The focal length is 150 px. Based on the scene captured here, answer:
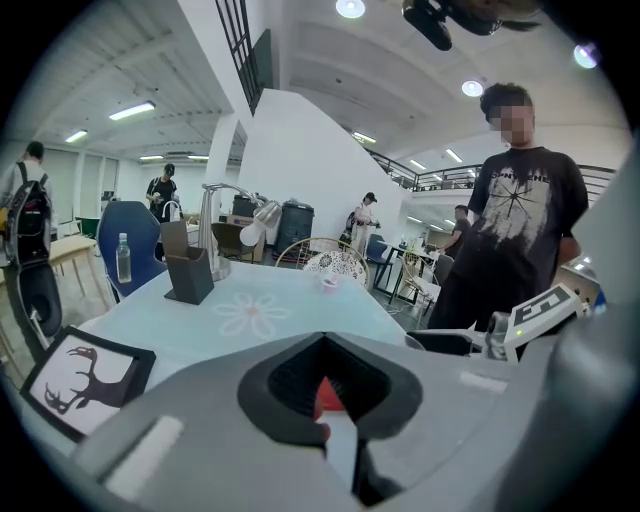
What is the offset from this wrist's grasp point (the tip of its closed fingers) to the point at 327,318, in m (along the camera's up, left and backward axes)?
(-0.079, -0.006, -0.203)

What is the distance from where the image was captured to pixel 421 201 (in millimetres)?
4401

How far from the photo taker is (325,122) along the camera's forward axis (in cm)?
267.6

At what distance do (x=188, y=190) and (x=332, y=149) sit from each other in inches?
196.11

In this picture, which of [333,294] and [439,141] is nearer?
[333,294]

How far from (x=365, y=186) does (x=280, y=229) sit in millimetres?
2274

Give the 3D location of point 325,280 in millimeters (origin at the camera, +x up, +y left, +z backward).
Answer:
(-65, -12, -417)

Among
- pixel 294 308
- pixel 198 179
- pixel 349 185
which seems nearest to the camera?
pixel 294 308

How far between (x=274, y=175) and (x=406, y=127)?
575.3 centimetres

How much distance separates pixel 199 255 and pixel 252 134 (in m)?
3.552

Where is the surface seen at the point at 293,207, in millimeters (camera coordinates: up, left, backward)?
(809, 448, -2357)

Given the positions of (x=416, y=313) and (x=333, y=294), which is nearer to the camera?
(x=333, y=294)

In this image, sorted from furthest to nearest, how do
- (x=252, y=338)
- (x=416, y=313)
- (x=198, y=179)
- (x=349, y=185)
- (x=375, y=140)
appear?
(x=375, y=140) > (x=198, y=179) > (x=349, y=185) > (x=416, y=313) > (x=252, y=338)

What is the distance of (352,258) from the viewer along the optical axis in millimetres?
934

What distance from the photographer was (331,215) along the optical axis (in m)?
3.343

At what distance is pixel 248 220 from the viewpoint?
2115 mm

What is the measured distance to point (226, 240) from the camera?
4.345ft

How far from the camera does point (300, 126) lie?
2606 mm

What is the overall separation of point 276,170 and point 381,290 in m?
3.002

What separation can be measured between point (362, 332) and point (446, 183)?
20.299 ft

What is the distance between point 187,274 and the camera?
0.229 m

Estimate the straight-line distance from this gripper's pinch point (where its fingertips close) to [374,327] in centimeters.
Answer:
24.8

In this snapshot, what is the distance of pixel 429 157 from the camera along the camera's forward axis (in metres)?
5.103

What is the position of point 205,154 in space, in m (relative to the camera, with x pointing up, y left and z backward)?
(3.377, 3.786, -3.658)

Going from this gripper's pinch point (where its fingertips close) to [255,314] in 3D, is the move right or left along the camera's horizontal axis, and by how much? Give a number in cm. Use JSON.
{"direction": "left", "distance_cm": 13.8}

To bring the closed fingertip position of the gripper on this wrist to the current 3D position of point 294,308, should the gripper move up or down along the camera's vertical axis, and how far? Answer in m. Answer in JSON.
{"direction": "down", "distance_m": 0.061}

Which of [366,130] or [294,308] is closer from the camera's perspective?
[294,308]
